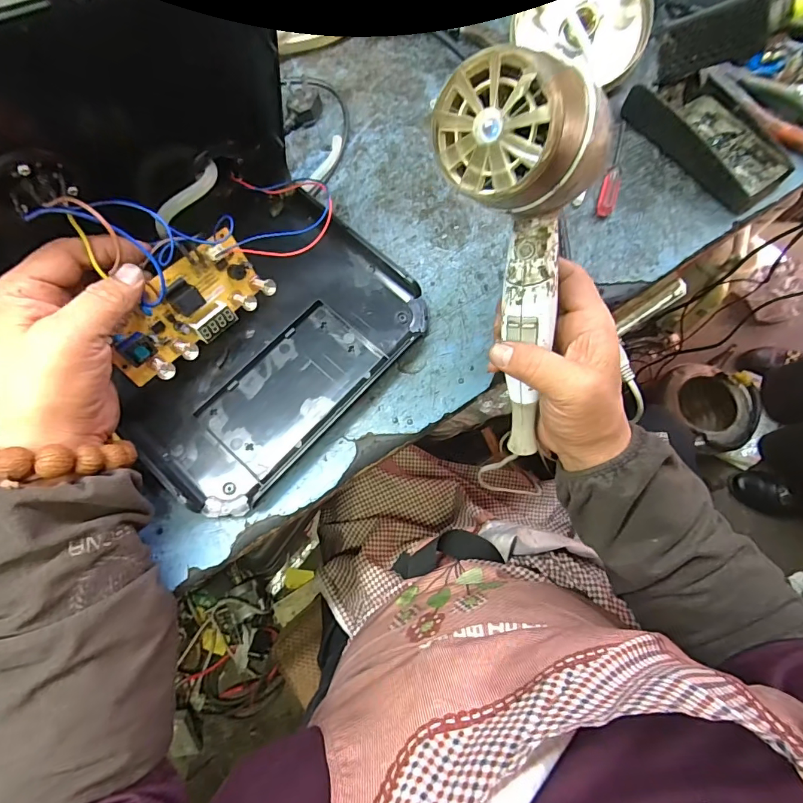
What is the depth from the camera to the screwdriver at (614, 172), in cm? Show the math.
Edge pixels: (626, 123), (600, 219)
Actual span across the view ≈ 9.9 cm
Apparent span = √((626 − 600)² + (219 − 123)²) = 99 px
Focal length ≈ 440 px
Depth = focal length × actual span / apparent span = 440 × 9.9 / 99 = 44.0 cm
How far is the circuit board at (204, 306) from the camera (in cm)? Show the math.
Edge pixels: (115, 365), (246, 256)
Actual span across the view ≈ 12.8 cm
Apparent span = √((246 − 115)² + (365 − 256)²) = 170 px
Depth = focal length × actual span / apparent span = 440 × 12.8 / 170 = 33.1 cm
